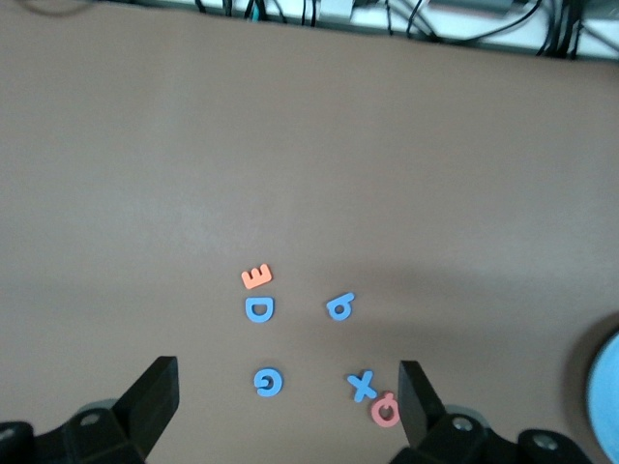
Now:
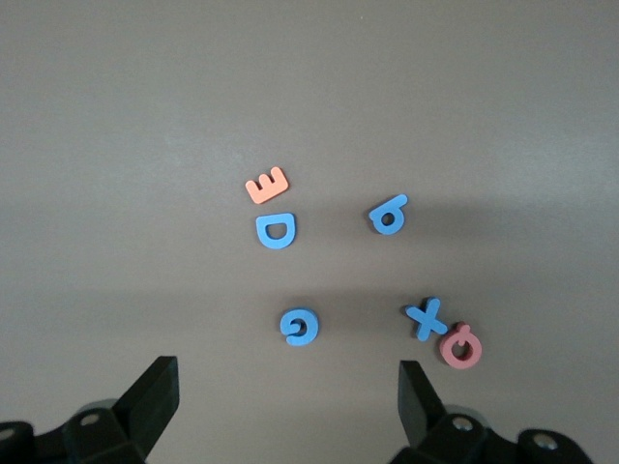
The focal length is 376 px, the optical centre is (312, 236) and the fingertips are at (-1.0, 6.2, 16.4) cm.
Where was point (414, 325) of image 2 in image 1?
[352, 389]
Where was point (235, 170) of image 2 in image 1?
[234, 262]
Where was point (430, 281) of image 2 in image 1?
[367, 357]
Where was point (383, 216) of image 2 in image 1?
[336, 306]
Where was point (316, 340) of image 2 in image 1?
[279, 394]
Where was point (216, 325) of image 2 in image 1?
[205, 375]
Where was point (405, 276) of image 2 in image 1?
[349, 352]
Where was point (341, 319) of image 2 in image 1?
[300, 379]
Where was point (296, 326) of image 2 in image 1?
[265, 381]
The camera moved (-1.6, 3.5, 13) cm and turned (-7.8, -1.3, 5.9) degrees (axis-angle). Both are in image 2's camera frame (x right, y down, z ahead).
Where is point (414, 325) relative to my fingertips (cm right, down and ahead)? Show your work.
Match in image 1: (352, 389)
Lens distortion: small
Without the rotation = (352, 389) rotated by (7.8, 1.3, -5.9) degrees = (371, 328)
Parallax in x = 371 - 414 = -43 px
Pixels from centre = 371 - 312 = 59 px
Depth = (focal length × move right - pixels from centre × move ahead) / parallax = (376 × (-1.6) - 59 × 13) / (-43) = (-601.6 - 767) / (-43) = -1368.6 / (-43) = 31.8 cm
Right of the camera = (x - centre x) × depth / focal length = (414 - 312) × 31.8 / 376 = 8.6 cm
Down from the camera = (y - centre y) × depth / focal length = (325 - 236) × 31.8 / 376 = 7.5 cm
From the fingertips = (right, down, depth) - fingertips = (8.6, 7.5, 31.8) - (-1.0, 6.2, 16.4) = (9.6, 1.3, 15.4) cm
Would the fingertips close on that exact spot? no
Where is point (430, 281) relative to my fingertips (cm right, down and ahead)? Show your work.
Match in image 1: (367, 357)
Lens distortion: small
Without the rotation = (367, 357) rotated by (7.8, 1.3, -5.9) degrees = (383, 297)
Parallax in x = 383 - 430 = -47 px
Pixels from centre = 383 - 312 = 71 px
Depth = (focal length × move right - pixels from centre × move ahead) / parallax = (376 × (-1.6) - 71 × 13) / (-47) = (-601.6 - 923) / (-47) = -1524.6 / (-47) = 32.4 cm
Right of the camera = (x - centre x) × depth / focal length = (430 - 312) × 32.4 / 376 = 10.2 cm
Down from the camera = (y - centre y) × depth / focal length = (281 - 236) × 32.4 / 376 = 3.9 cm
From the fingertips = (right, down, depth) - fingertips = (10.2, 3.9, 32.4) - (-1.0, 6.2, 16.4) = (11.2, -2.3, 16.0) cm
Would the fingertips close on that exact spot? no
